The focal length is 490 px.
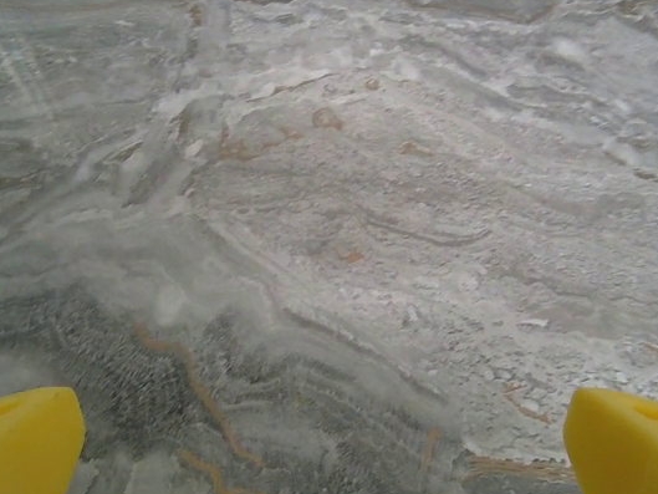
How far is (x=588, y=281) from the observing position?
0.580ft

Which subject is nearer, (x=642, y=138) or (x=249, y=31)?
(x=642, y=138)

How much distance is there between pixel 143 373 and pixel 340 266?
7.5cm

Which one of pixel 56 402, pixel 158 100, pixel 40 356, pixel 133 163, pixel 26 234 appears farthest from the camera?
pixel 158 100

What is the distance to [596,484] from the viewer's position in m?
0.09

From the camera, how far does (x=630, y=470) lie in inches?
3.05

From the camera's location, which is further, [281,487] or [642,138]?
[642,138]

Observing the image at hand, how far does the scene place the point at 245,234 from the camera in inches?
7.28

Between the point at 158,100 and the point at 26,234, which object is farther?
the point at 158,100

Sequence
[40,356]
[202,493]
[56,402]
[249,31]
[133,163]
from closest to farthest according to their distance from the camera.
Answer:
[56,402] < [202,493] < [40,356] < [133,163] < [249,31]

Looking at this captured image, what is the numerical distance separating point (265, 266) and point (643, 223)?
0.15m

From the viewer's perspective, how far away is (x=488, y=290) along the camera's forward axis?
17.4 cm

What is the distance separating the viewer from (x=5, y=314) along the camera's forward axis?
0.16 meters

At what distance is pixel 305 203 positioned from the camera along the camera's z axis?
0.637 ft

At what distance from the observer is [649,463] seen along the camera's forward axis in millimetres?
73

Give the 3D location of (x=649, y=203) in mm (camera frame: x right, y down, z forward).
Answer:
(129, -18, 198)

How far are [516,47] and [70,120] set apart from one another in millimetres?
228

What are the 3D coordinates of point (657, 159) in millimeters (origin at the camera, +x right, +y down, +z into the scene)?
(142, -38, 212)

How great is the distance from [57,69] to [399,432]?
0.23 meters

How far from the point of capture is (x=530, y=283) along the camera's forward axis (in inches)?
6.92

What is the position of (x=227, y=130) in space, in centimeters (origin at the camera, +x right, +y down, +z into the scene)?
(-4.6, -5.3, 21.7)

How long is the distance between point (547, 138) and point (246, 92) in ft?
0.46

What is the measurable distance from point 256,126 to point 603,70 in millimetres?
178
